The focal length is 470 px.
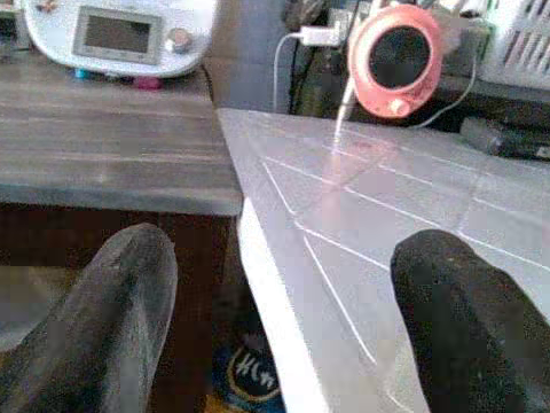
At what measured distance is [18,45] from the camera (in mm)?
779

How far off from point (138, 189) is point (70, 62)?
0.398 meters

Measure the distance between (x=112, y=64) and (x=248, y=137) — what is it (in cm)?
27.1

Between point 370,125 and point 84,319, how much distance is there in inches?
25.22

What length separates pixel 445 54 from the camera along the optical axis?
69.3cm

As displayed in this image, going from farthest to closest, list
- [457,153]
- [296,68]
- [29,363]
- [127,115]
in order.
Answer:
[296,68] → [457,153] → [127,115] → [29,363]

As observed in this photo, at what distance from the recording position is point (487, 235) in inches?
14.96

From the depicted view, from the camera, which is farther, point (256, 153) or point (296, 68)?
point (296, 68)

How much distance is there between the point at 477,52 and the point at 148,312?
0.742 m

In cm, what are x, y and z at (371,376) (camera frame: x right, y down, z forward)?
(4.5, 7.9, 21.2)

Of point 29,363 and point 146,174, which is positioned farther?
point 146,174

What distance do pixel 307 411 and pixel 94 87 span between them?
0.558 m

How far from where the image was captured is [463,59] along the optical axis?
0.704 metres

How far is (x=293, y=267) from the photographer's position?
0.285 metres

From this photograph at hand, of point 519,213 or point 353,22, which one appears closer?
point 519,213

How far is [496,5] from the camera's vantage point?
2.311 ft

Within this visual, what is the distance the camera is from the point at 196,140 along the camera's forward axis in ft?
1.560

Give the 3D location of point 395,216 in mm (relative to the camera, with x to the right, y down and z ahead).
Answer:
(99, 8, 384)

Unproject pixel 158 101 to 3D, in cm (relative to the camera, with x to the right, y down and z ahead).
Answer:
(-15.3, -13.7, 59.9)

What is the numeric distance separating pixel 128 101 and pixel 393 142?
0.342 metres

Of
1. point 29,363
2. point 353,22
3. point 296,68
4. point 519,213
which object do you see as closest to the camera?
point 29,363

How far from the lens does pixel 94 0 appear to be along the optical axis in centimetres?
66.7

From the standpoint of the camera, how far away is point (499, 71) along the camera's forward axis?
71.2 cm
